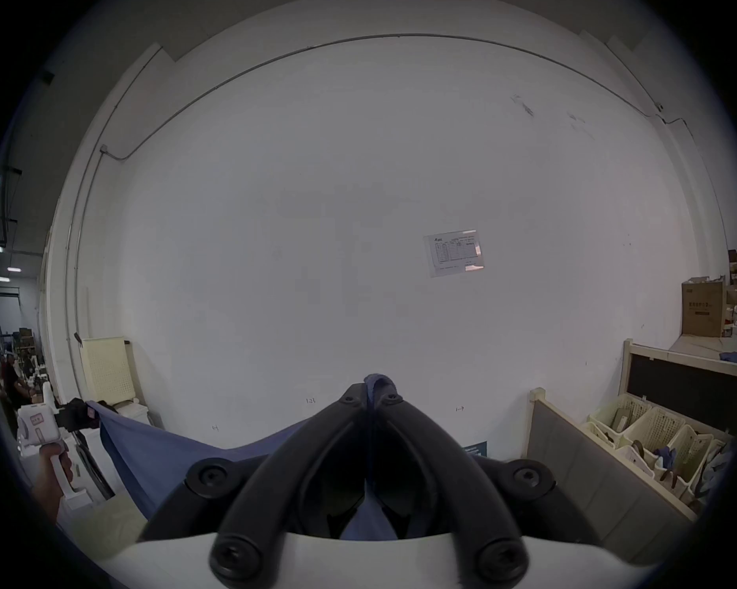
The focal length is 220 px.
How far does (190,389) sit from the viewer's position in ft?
3.01

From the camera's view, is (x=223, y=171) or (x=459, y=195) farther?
(x=223, y=171)

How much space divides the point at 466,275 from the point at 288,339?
0.76 metres

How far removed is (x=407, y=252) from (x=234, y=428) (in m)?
1.19

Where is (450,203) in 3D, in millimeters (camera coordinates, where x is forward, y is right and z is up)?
(823, 331, 368)

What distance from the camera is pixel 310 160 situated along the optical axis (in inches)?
34.52

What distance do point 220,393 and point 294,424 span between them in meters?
0.42

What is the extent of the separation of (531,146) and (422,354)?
118.3 centimetres

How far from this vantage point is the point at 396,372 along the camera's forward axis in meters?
0.83

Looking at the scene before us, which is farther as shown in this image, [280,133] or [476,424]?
[280,133]

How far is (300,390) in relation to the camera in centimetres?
85.7

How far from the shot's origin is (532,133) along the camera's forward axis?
2.555 ft

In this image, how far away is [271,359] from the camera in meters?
0.87

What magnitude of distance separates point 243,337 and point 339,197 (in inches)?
29.01

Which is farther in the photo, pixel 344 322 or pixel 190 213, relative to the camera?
pixel 190 213

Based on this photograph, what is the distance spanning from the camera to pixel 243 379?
2.895ft

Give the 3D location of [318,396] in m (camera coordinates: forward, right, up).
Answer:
(0.850, -0.209, -0.422)

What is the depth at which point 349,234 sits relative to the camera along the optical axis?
855mm

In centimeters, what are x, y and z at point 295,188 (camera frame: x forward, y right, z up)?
(88.0, -32.0, 46.4)

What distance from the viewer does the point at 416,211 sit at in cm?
83.4

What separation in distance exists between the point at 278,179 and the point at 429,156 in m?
0.68
